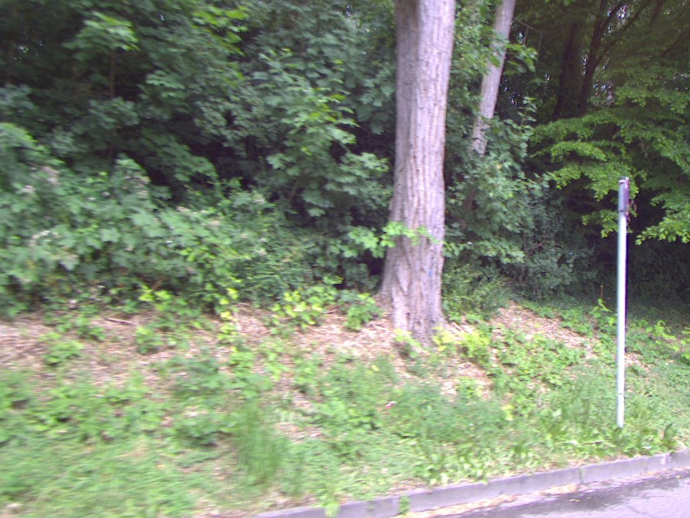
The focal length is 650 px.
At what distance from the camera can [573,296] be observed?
1218 cm

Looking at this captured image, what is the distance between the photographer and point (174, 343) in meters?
6.10

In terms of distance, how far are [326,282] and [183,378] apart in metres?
2.77

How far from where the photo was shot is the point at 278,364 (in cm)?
602

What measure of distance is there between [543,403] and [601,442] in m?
0.73

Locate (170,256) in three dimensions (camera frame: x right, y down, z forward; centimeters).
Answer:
(-186, -2, 700)

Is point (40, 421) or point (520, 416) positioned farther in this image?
point (520, 416)

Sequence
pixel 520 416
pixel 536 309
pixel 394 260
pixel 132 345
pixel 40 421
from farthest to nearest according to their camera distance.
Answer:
pixel 536 309 → pixel 394 260 → pixel 520 416 → pixel 132 345 → pixel 40 421

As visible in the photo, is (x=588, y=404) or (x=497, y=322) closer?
(x=588, y=404)

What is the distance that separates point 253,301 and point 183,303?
0.79 m

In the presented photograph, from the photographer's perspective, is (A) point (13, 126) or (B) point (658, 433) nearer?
(A) point (13, 126)

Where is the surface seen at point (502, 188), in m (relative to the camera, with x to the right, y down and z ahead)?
(2.03, -0.87, 8.35)

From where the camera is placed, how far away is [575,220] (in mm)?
13597

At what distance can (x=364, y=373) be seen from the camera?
6.46 meters

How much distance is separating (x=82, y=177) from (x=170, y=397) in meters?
2.62

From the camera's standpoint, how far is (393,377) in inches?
262

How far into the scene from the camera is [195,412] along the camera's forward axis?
5.26 metres

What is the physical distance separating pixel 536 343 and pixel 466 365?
1.67 meters

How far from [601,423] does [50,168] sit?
6.13 m

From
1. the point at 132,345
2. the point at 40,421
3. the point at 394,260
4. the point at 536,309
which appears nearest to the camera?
the point at 40,421

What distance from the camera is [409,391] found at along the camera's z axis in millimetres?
6318

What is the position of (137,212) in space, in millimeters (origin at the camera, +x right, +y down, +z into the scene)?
(-2049, -434, 6529)

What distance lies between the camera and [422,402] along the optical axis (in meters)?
6.19
